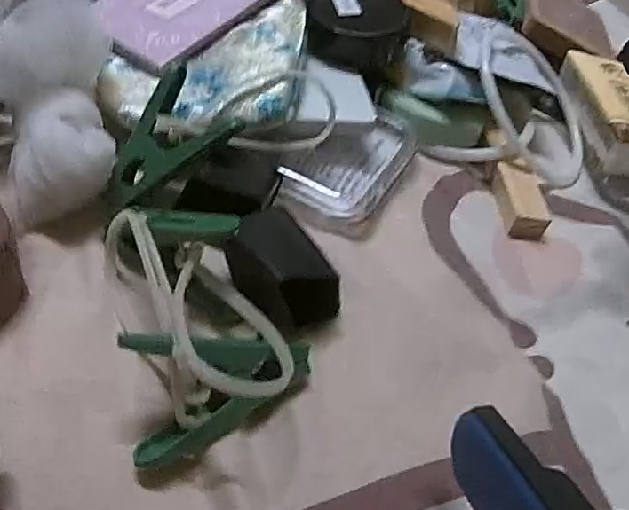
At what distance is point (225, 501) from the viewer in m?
0.117

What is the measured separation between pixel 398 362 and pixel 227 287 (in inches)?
2.11

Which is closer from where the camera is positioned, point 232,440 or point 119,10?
point 232,440

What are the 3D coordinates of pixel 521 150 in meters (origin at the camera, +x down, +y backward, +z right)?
(-0.045, -0.225, 0.092)

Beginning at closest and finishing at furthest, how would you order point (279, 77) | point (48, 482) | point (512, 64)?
point (48, 482) → point (279, 77) → point (512, 64)

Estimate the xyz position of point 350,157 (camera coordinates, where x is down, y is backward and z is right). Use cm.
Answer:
(-3.6, -20.1, 1.4)

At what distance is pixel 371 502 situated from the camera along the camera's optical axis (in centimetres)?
12.4

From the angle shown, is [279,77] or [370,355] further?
[279,77]

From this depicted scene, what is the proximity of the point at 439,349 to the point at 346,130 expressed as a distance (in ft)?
0.288

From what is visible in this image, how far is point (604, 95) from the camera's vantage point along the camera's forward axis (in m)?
0.246

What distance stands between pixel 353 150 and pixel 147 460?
0.443 feet

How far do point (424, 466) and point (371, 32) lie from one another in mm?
170

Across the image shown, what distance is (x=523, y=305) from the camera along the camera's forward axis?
0.614ft

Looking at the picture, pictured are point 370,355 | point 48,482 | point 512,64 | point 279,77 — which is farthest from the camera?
point 512,64

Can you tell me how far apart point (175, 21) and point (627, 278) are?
0.217 meters

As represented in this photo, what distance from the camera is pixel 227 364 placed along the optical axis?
0.431 ft

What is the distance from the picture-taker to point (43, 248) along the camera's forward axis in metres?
0.153

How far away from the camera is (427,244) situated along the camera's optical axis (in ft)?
0.634

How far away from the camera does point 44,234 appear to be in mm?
156

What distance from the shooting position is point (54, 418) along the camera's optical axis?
0.398 feet

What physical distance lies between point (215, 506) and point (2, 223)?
94mm

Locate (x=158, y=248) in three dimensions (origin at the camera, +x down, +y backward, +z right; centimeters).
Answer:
(-0.2, -14.7, -4.3)

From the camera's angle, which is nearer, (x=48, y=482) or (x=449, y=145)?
(x=48, y=482)
